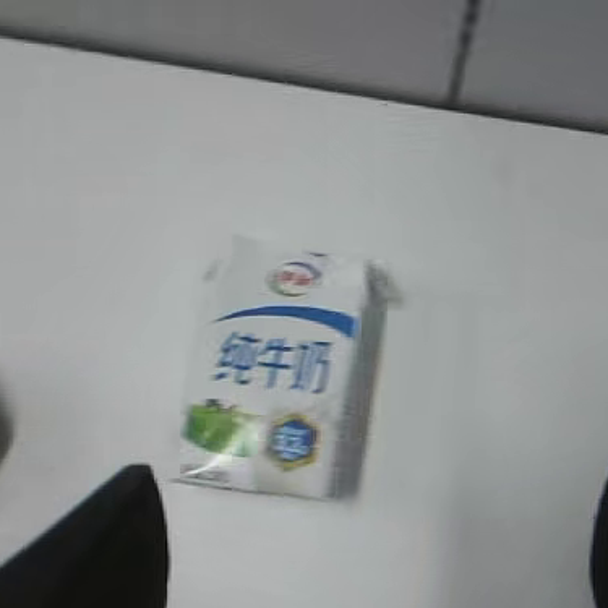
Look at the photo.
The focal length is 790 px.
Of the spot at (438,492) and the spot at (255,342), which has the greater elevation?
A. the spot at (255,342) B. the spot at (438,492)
A
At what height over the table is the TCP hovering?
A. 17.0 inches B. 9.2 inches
B
